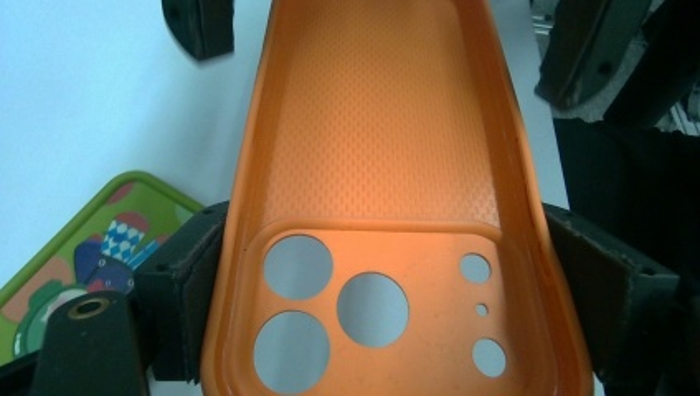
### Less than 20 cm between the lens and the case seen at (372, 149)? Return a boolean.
true

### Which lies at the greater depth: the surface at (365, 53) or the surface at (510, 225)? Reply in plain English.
Seen from the camera, of the surface at (365, 53) and the surface at (510, 225) the further one is the surface at (365, 53).

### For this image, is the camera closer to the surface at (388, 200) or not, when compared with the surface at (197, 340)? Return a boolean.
false

